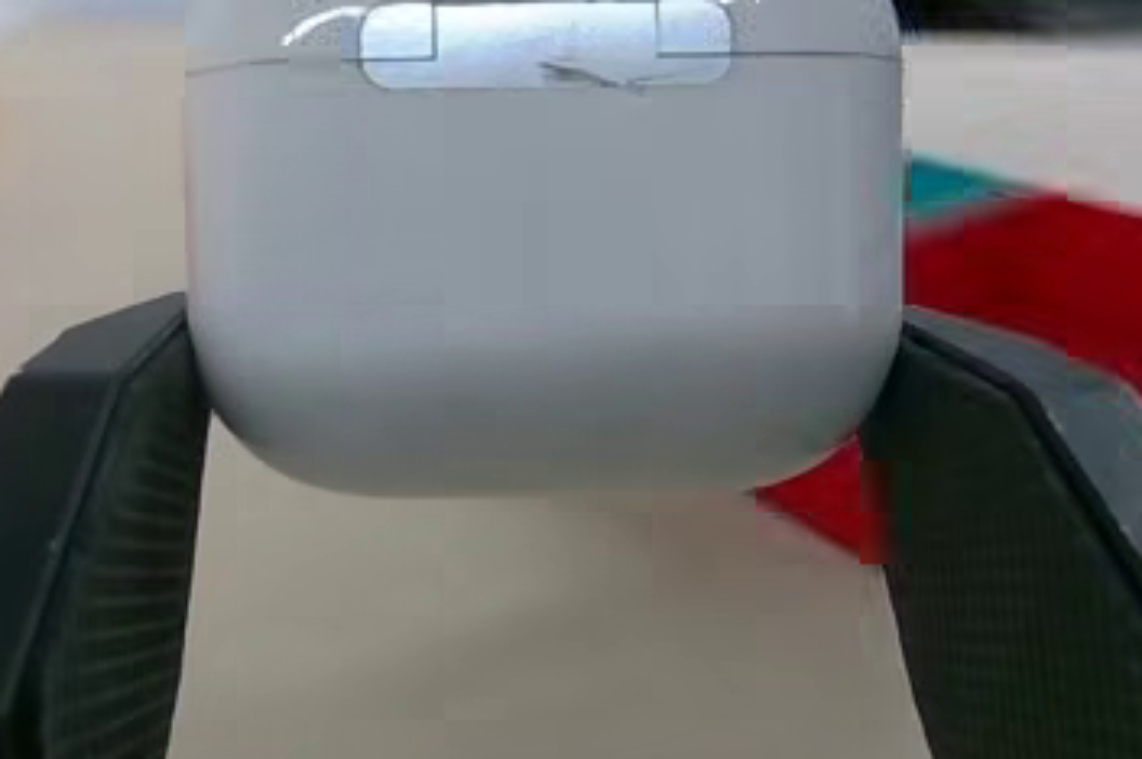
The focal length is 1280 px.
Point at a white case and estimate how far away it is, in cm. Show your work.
Pixel: (549, 157)
Opposite edges: (189, 189), (900, 189)
Span in pixels = 900 − 189 = 711 px
Real span ≈ 5.0 cm
Distance = focal length × real span / span in pixels = 1280 × 5.0 / 711 = 9.0 cm
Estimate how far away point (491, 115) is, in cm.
8.8
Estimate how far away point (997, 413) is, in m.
0.078
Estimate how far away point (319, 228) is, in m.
0.089
